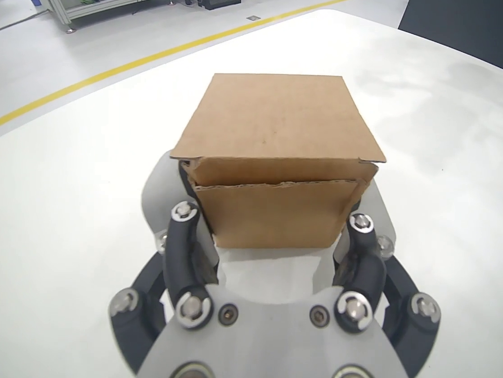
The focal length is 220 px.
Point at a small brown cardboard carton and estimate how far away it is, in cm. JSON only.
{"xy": [278, 156], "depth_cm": 8.5}
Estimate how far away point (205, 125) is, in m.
0.10
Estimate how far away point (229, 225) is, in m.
0.12
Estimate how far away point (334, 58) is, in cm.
32.8
